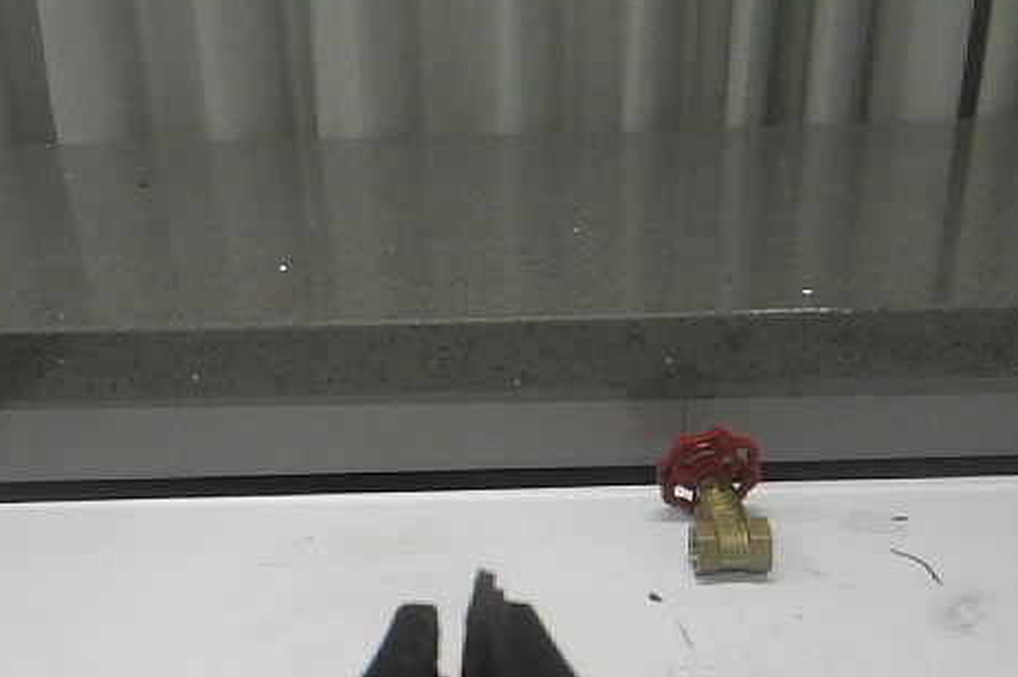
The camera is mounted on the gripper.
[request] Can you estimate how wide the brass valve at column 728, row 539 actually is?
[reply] approx. 0.032 metres
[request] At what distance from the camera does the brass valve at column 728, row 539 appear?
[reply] approx. 0.483 metres
